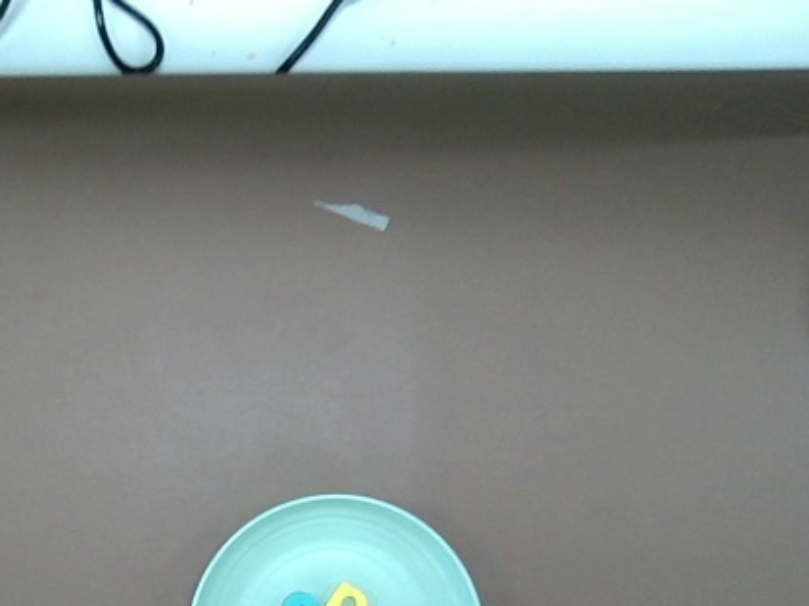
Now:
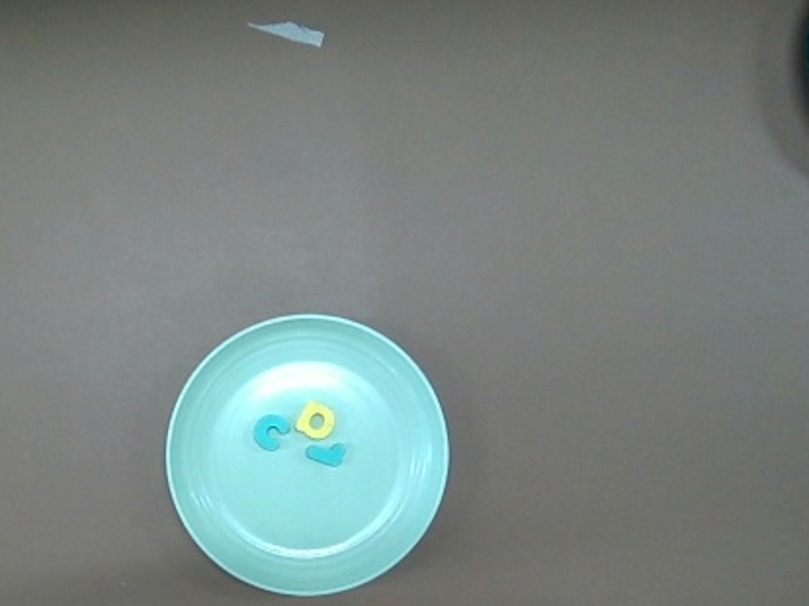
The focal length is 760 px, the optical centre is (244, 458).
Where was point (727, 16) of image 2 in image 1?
[782, 245]
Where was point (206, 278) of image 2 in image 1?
[247, 444]
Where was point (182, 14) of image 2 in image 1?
[252, 186]
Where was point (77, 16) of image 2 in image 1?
[148, 177]
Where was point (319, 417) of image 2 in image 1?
[351, 600]
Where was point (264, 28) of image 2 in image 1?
[331, 207]
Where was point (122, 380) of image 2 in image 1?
[149, 539]
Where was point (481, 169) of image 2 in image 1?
[535, 364]
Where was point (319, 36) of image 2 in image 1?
[383, 220]
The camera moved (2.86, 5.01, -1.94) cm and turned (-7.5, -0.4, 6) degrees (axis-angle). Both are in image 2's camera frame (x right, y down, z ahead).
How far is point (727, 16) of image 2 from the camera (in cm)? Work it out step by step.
In image 1: (782, 245)
Lens distortion: small
Corrected for the turn = (782, 245) rotated by (7.5, 0.4, -6) degrees = (787, 72)
Shift in x = 787 − 727 = 60 px
Pixels from centre = 787 − 244 = 543 px
Depth = (focal length × move right − pixels from centre × move ahead) ÷ shift = (760 × 2.86 − 543 × (-1.94)) ÷ 60 = (2173.6 − (-1053.42)) ÷ 60 = 3227.02 ÷ 60 = 53.8 cm
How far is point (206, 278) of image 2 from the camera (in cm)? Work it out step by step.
In image 1: (247, 444)
Lens distortion: small
Corrected for the turn = (247, 444) rotated by (7.5, 0.4, -6) degrees = (246, 343)
Shift in y = 343 − 278 = 65 px
Pixels from centre = 343 − 458 = -115 px
Depth = (focal length × move down − pixels from centre × move ahead) ÷ shift = (760 × 5.01 − (-115) × (-1.94)) ÷ 65 = (3807.6 − 223.1) ÷ 65 = 3584.5 ÷ 65 = 55.1 cm
